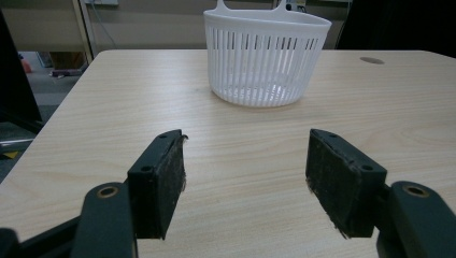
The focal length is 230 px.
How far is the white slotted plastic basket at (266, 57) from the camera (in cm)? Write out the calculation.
Physical size ≈ 12.6 cm
Opposite edges: (208, 53), (318, 53)
Apparent size = 318 - 208 = 110 px
Depth = focal length · physical size / apparent size = 230 · 12.6 / 110 = 26.3 cm
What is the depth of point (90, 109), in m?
0.249
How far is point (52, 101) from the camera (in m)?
1.540
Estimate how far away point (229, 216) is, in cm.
15.0
